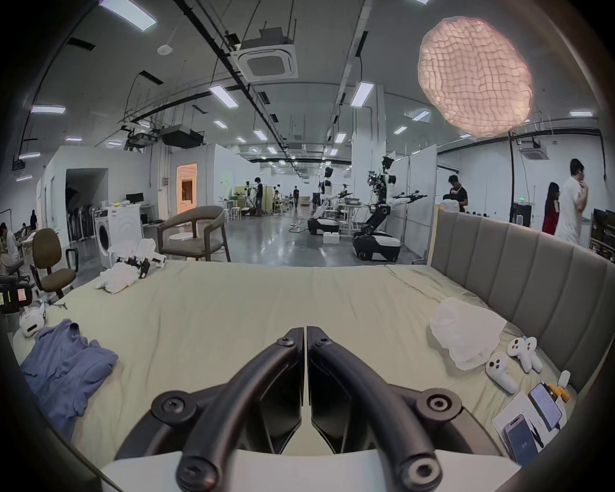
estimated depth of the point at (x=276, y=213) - 297 in
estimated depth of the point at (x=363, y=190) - 221 in
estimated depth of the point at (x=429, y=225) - 91 in
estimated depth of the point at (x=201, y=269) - 34 in
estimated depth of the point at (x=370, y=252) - 98 in
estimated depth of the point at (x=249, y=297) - 26 in
